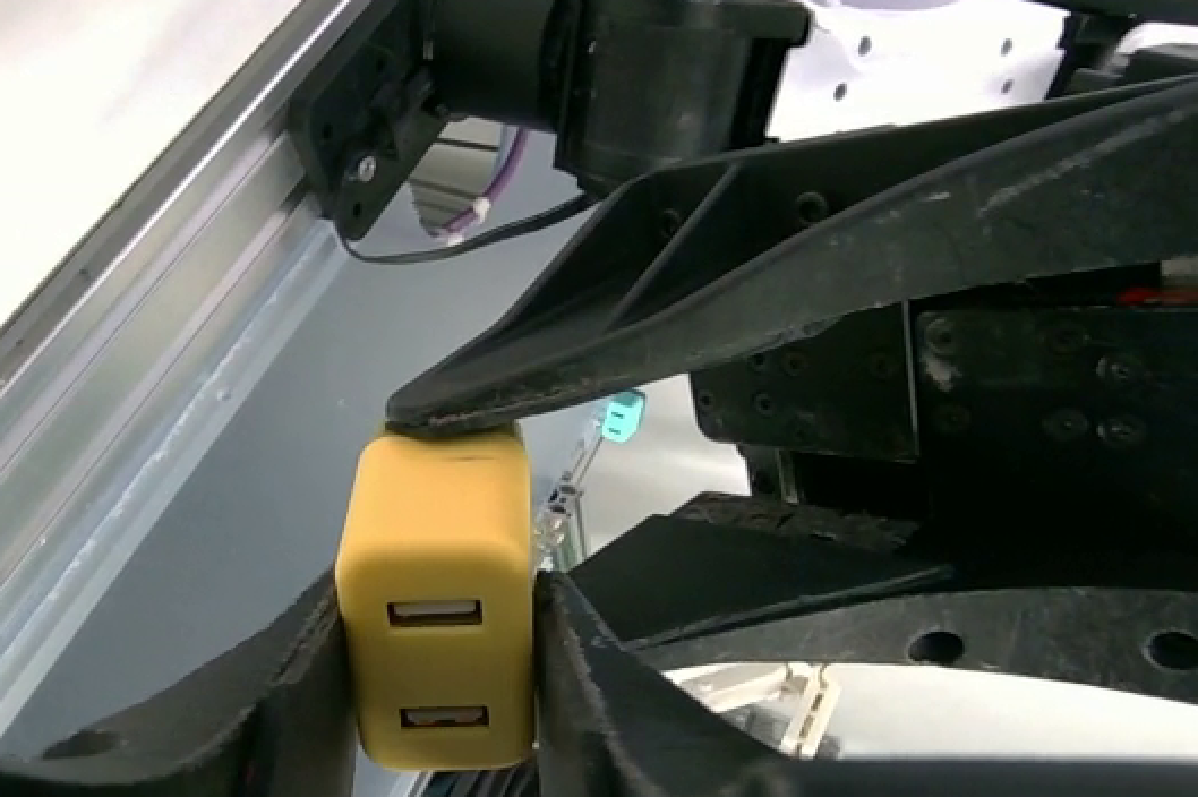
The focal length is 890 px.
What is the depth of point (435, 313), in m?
0.485
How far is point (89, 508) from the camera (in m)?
0.307
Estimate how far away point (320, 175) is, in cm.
34.5
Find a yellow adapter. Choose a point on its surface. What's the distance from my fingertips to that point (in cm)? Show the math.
Where the fingertips would meet: pixel (452, 584), depth: about 14.9 cm
Yellow adapter: pixel (433, 564), depth: about 11.7 cm
Ahead = object depth - fingertip depth = 11.7 - 14.9 = -3.2 cm
Right of the fingertips: about -0.1 cm
Down from the fingertips: about -0.6 cm
Total distance = sqrt(ahead^2 + right^2 + down^2) = sqrt((-3.2)^2 + (-0.1)^2 + (-0.6)^2) = 3.3 cm
